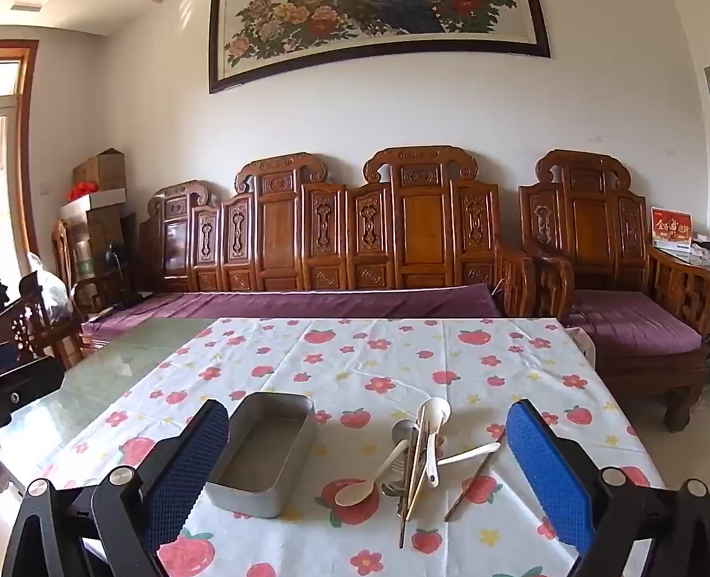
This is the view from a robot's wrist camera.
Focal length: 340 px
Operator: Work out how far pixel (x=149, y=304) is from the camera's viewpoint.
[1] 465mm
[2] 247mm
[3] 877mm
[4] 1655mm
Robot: 4
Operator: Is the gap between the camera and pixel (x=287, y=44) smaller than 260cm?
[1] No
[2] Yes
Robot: 2
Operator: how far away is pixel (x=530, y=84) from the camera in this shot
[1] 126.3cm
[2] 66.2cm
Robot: 1
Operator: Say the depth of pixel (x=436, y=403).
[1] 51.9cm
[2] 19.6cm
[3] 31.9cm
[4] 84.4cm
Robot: 1
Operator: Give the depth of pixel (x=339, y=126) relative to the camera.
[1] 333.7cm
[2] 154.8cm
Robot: 2
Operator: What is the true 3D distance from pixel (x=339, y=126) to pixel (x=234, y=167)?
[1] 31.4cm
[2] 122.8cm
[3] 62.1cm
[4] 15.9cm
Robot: 3
